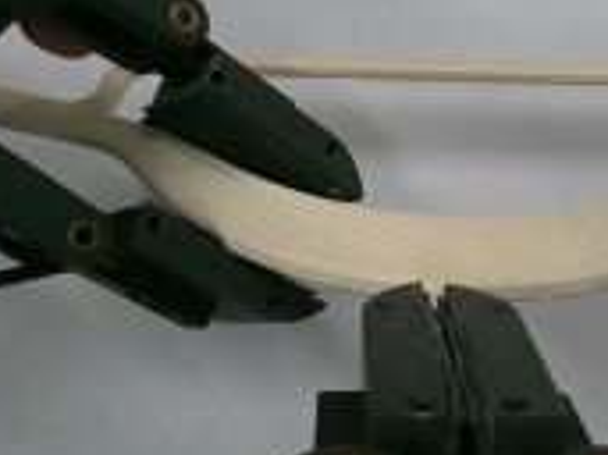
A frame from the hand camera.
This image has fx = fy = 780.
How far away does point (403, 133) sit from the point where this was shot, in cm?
Around 18.7 centimetres

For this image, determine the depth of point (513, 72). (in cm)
Around 18.4 centimetres

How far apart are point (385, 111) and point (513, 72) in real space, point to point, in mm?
Around 32 millimetres

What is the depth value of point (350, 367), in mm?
Around 161 millimetres

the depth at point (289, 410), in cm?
Around 15.9 centimetres

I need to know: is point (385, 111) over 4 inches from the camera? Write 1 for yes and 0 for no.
1

